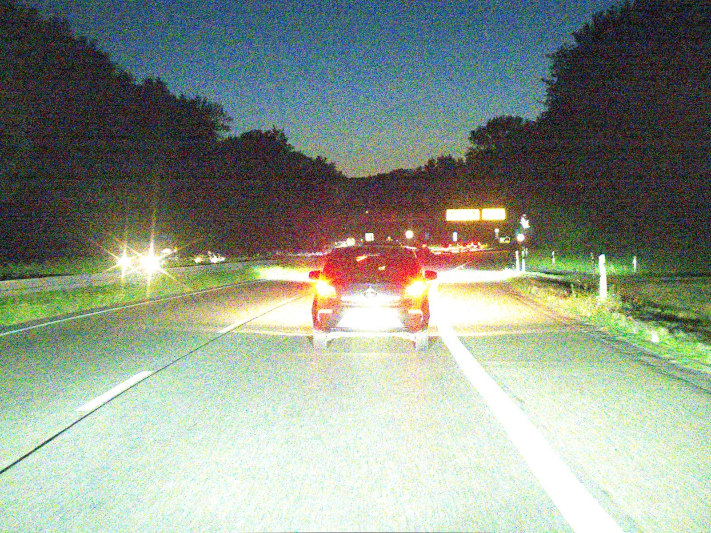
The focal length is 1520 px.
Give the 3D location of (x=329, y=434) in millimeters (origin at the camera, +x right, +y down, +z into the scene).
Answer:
(-216, 1360, 12406)

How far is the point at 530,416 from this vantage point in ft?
45.1

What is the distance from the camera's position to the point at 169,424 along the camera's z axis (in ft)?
42.5

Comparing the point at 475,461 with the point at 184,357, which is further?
the point at 184,357

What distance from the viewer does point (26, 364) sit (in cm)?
1944

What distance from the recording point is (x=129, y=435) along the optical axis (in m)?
12.2

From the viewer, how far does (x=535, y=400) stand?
1521cm

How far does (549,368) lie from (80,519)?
36.6ft

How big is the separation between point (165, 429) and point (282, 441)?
1245 mm

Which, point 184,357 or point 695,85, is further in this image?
point 695,85

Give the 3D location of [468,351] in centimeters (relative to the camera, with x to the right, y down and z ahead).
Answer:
(164, 122, 2209)

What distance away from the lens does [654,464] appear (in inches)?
428

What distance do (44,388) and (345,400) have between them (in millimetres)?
3407

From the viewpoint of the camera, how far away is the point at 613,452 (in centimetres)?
1150

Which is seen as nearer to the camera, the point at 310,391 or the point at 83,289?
the point at 310,391

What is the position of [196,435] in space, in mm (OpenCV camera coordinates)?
(-1278, 1355, 12269)

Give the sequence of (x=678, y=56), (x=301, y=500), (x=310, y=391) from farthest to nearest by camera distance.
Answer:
1. (x=678, y=56)
2. (x=310, y=391)
3. (x=301, y=500)

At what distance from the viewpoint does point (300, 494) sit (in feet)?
30.9

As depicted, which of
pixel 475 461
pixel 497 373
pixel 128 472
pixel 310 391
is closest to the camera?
pixel 128 472

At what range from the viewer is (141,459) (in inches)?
427

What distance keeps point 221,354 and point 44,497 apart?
1199 cm

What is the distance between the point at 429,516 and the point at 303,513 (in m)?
0.73

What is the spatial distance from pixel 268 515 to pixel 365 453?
8.56ft
